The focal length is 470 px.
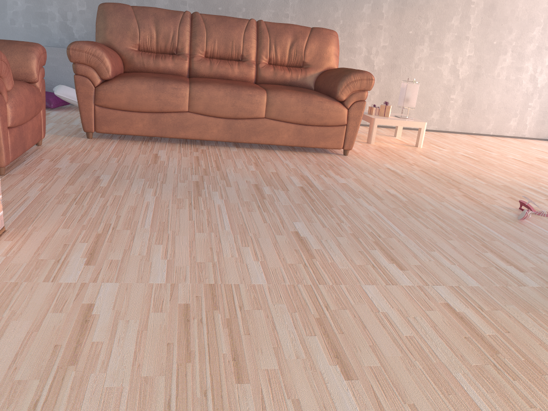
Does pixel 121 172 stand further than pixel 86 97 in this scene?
No

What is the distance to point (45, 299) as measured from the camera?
1348 mm

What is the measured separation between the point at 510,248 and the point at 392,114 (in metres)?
2.87

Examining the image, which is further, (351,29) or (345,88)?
(351,29)

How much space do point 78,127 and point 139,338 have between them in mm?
2930

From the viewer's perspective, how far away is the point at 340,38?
16.8ft

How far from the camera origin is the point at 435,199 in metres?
2.80

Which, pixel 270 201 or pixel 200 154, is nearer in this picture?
pixel 270 201

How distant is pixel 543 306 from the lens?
1.63m

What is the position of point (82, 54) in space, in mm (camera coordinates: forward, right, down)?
(3152, -1271, -1001)

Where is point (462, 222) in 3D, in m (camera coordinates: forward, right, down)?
(2.42, 0.96, 0.09)

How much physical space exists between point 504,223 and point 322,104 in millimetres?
1599

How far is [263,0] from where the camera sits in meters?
4.87

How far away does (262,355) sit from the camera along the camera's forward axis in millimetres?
1209

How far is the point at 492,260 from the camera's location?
1985 mm

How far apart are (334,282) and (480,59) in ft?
15.9

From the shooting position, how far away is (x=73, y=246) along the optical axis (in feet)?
5.55

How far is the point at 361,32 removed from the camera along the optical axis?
16.9ft

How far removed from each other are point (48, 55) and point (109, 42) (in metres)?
1.13

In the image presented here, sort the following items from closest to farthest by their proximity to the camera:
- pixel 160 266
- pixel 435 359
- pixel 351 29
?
pixel 435 359 → pixel 160 266 → pixel 351 29

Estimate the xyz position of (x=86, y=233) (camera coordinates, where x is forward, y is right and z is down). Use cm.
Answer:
(182, -72, 11)

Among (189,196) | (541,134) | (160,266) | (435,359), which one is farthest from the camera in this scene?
(541,134)

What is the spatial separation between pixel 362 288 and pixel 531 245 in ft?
3.53
